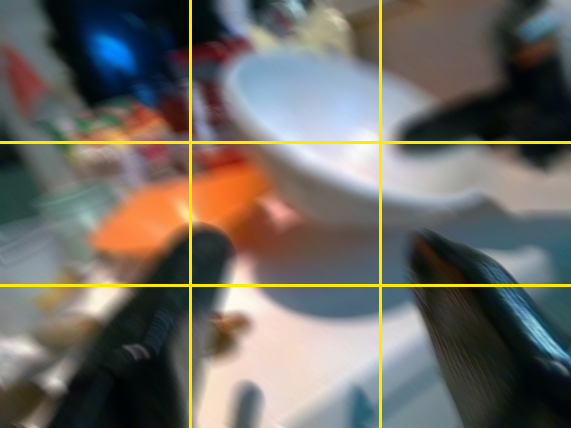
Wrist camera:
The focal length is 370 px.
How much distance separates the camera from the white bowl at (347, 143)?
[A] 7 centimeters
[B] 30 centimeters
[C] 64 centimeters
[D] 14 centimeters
B
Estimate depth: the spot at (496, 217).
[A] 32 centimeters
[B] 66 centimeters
A
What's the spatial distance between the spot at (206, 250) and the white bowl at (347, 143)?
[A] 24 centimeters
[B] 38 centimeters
A
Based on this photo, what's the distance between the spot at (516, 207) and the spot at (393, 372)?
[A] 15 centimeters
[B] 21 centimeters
B
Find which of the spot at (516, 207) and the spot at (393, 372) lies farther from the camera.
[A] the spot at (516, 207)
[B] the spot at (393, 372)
A
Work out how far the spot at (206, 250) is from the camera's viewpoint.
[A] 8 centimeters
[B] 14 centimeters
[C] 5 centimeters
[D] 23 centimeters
A
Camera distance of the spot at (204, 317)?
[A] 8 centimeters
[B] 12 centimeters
A
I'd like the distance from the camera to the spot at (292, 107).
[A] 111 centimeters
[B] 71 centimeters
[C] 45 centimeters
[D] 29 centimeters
D
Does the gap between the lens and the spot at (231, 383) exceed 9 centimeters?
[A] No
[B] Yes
B
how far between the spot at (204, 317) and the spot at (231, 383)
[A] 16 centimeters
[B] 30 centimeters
A
